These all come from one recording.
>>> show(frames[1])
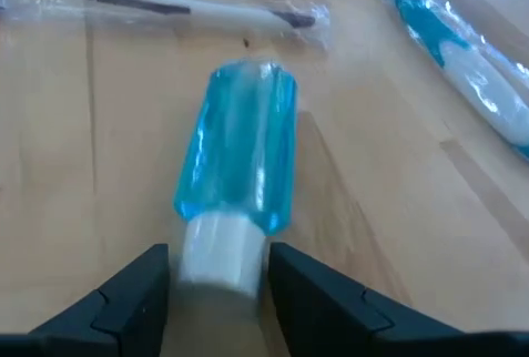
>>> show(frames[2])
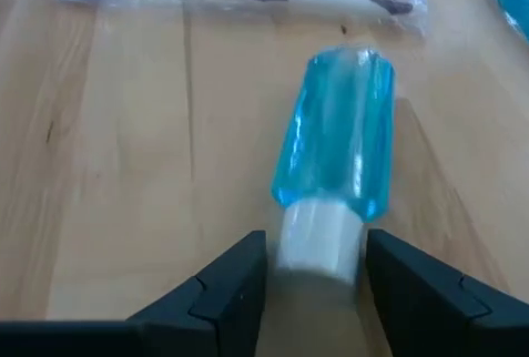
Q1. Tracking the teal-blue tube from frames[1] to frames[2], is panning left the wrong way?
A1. Yes.

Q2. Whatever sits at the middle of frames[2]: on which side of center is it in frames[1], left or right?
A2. Left.

